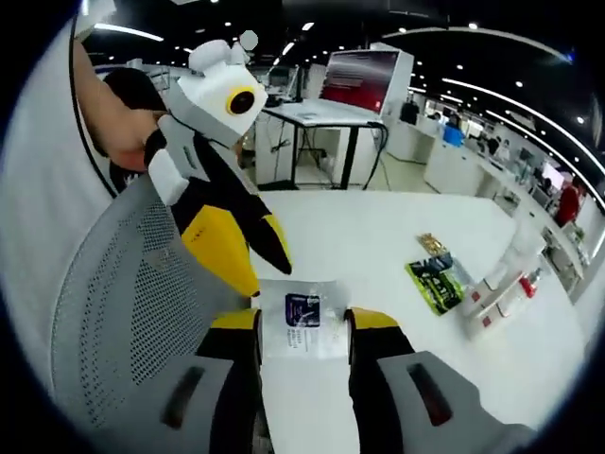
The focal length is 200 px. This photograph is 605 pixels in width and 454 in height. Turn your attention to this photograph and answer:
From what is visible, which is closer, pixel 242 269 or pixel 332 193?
pixel 242 269

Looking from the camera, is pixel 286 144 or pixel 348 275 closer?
pixel 348 275

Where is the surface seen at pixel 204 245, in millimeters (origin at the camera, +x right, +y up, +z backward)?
(-51, -11, -93)

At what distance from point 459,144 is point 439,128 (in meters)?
0.486

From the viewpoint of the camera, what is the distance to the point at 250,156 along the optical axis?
2.386 metres

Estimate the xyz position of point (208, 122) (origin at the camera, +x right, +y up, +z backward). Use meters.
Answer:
(-0.072, 0.076, -0.124)

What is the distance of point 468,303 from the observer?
8.72 inches

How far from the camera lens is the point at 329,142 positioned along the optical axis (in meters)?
2.024

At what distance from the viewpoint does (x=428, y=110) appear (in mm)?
3860

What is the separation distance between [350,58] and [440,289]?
739 millimetres

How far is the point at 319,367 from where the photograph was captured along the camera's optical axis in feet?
0.612

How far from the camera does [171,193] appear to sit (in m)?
0.092

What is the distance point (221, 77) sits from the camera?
105 mm

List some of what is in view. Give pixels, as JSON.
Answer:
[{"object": "grey mesh chair", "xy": [123, 313]}, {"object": "clear sachet", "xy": [301, 307]}]

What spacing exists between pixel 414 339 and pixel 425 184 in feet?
9.910

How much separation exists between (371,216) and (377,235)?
6.4 centimetres

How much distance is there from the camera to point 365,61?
46.1 centimetres

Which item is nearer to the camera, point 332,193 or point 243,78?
point 243,78
